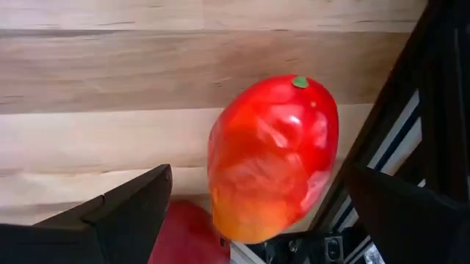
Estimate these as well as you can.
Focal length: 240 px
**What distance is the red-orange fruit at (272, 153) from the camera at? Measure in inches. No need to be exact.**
4 in

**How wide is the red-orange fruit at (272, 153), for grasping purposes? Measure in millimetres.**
60 mm

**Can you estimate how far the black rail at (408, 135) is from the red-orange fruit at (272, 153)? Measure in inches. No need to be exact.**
4 in

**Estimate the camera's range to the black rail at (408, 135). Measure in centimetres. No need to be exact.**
15 cm

